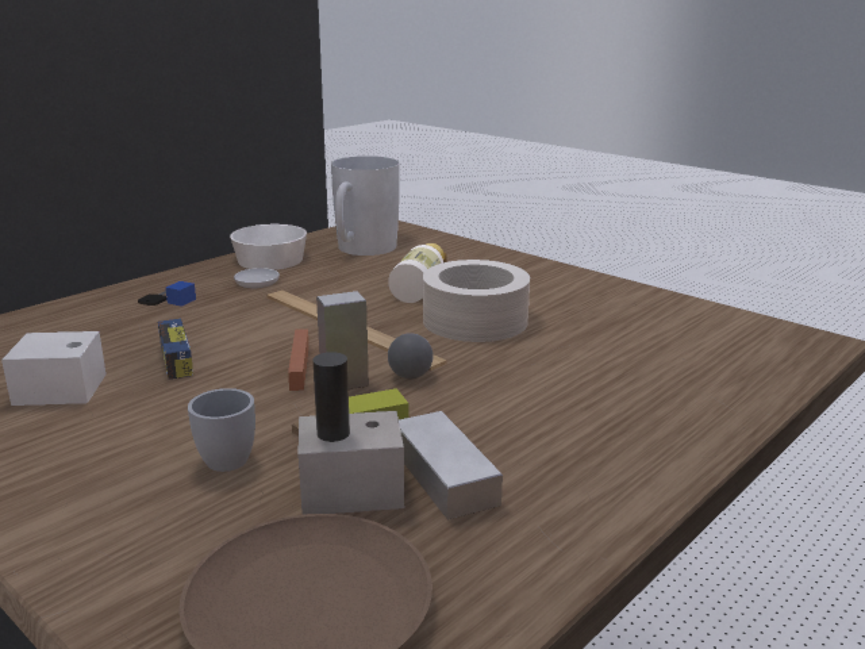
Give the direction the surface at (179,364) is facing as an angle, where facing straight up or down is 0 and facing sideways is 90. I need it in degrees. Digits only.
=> 90
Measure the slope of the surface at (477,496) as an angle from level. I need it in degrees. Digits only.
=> 90
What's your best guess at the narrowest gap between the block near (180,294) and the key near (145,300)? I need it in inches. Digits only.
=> 0.3
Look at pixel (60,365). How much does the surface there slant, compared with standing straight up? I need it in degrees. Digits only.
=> 1
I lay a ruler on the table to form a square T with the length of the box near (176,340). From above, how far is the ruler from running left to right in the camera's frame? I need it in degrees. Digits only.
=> 22
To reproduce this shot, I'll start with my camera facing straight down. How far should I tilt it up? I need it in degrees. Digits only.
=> 67
